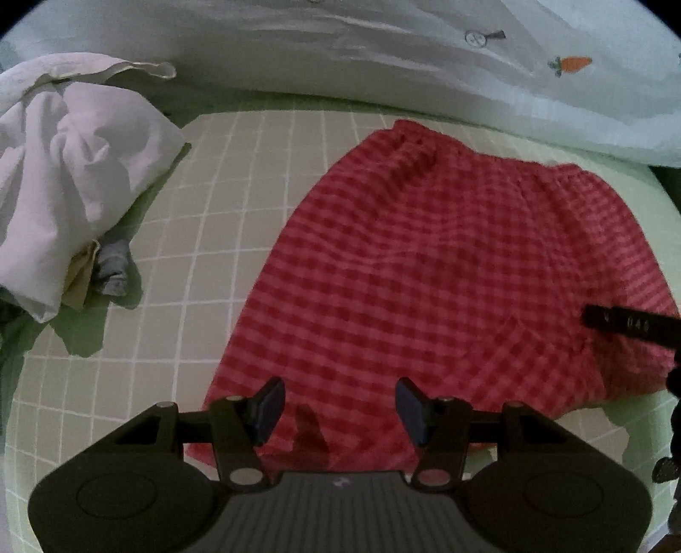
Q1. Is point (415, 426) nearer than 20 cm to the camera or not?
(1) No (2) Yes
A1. 2

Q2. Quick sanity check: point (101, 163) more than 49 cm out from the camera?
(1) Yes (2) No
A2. 2

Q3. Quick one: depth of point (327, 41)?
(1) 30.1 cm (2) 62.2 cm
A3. 1

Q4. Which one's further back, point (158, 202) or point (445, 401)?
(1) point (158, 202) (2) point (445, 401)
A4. 1

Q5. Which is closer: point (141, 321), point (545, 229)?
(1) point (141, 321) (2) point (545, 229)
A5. 1

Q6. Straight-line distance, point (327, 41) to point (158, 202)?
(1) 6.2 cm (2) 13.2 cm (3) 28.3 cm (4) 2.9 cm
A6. 3

